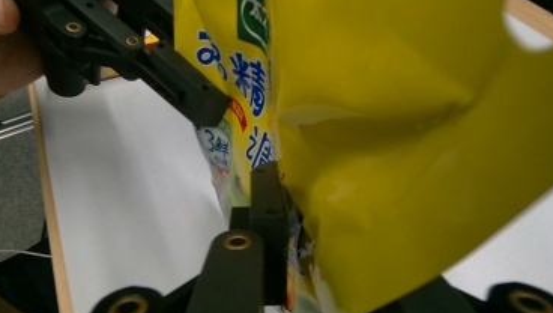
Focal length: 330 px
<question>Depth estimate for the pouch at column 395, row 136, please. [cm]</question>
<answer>It's roughly 6 centimetres from the lens.</answer>
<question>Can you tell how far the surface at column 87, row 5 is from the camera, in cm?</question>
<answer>It's 15 centimetres away.</answer>
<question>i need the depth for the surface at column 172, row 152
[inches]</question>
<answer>That's 11 inches.</answer>
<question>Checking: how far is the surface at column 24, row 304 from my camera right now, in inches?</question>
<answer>Around 11 inches.</answer>
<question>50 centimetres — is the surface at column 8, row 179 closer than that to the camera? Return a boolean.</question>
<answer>false</answer>
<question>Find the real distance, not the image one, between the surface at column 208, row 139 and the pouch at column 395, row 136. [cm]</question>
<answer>Around 13 centimetres.</answer>
